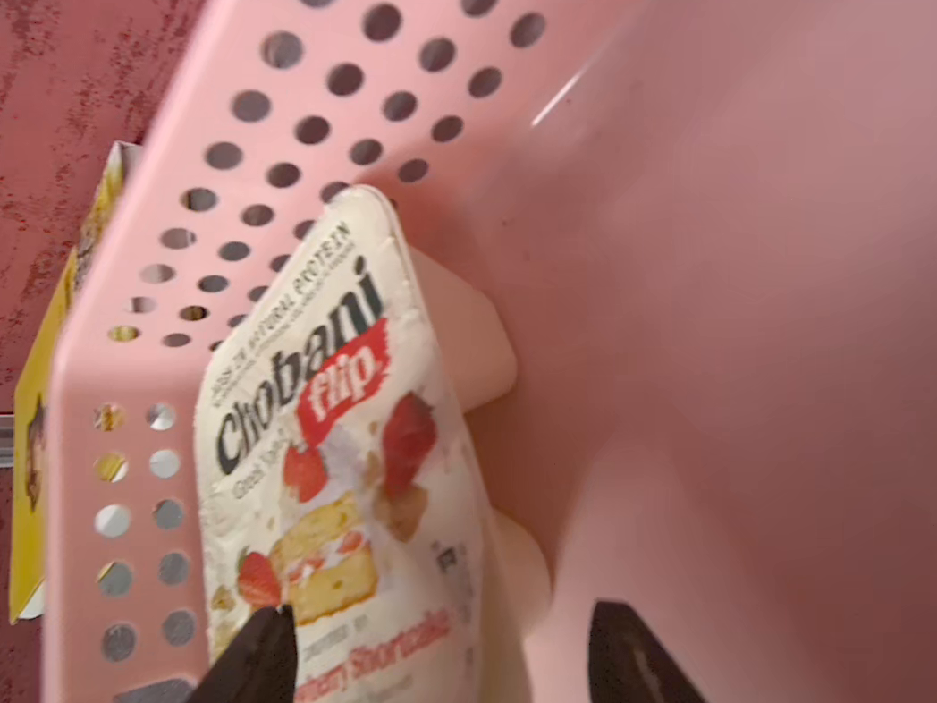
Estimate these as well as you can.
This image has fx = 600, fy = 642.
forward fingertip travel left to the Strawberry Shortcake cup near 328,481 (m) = 0.040
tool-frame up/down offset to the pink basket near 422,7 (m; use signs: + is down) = -0.083
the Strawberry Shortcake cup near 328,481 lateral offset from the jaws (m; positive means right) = -0.024
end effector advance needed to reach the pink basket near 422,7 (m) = 0.074
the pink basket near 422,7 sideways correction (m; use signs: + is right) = -0.003
